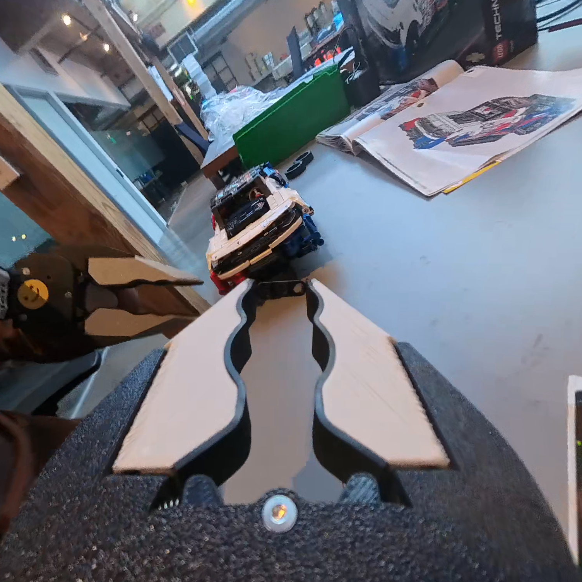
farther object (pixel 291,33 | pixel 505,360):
Pixel 291,33
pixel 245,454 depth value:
0.072 m
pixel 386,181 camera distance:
0.402 m
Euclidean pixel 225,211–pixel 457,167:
0.263 m
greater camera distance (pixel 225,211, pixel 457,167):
Pixel 225,211
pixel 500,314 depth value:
0.184 m
